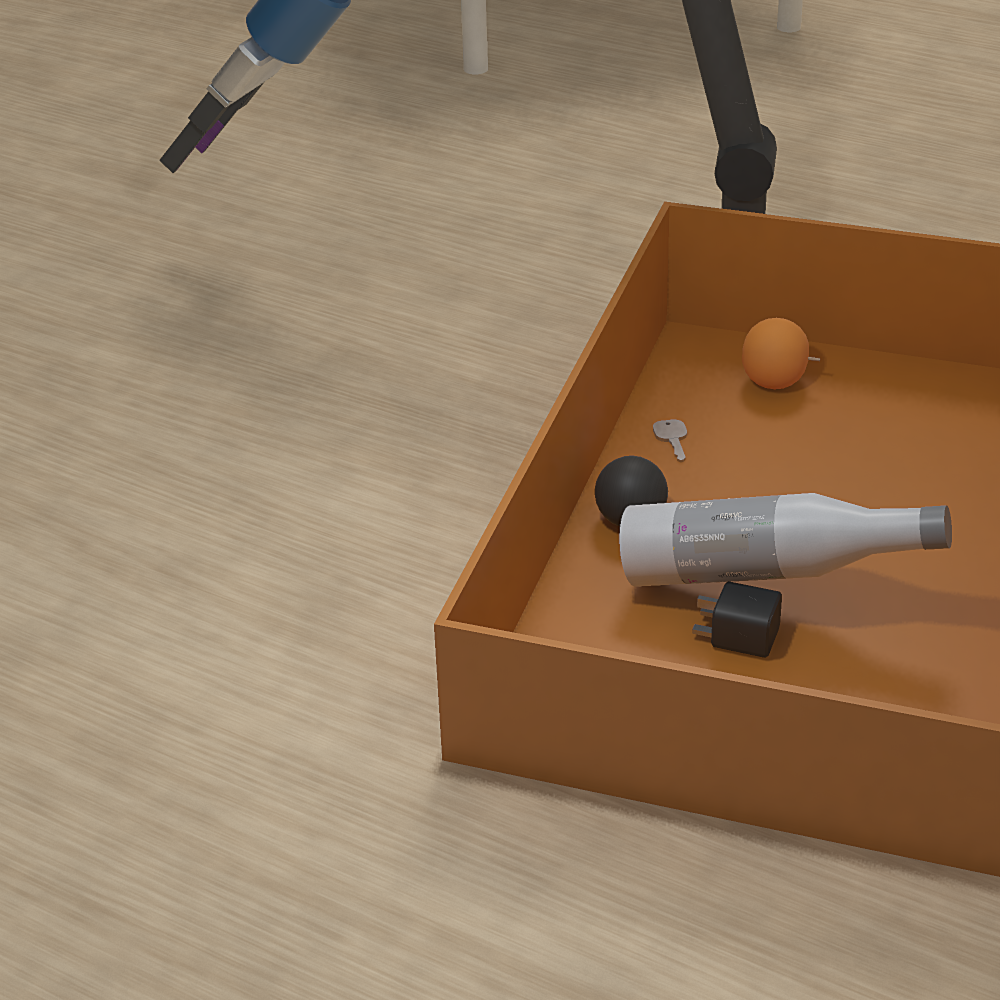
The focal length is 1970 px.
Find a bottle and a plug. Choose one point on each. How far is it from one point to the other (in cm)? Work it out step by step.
Bottle: pixel (767, 537), depth ≈ 138.9 cm
Plug: pixel (742, 618), depth ≈ 139.2 cm
Gap across the image ≈ 6.0 cm
Depth gap = 139.2 − 138.9 = 0.3 cm
Distance = √(gap across the image² + depth gap²) = √(6.0² + 0.3²) = 6.0 cm
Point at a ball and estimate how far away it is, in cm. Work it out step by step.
Location: (629, 486)
Edges: (596, 503), (660, 470)
Apparent size = √((660 − 596)² + (503 − 470)²) = 72 px
Real size ≈ 5.5 cm
Depth = focal length × real size / apparent size = 1970 × 5.5 / 72 = 150.5 cm
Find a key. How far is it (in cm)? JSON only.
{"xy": [671, 435], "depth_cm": 163.2}
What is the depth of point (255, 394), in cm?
171.2
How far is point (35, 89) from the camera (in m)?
2.24
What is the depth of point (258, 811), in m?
1.30
